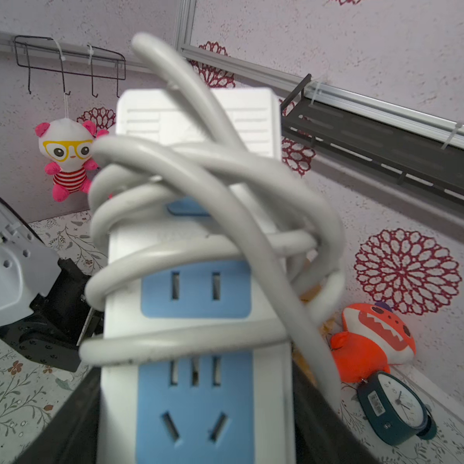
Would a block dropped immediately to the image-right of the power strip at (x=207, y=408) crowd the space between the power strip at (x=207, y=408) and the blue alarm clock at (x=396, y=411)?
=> yes
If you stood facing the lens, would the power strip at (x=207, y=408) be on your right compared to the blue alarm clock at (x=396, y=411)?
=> yes
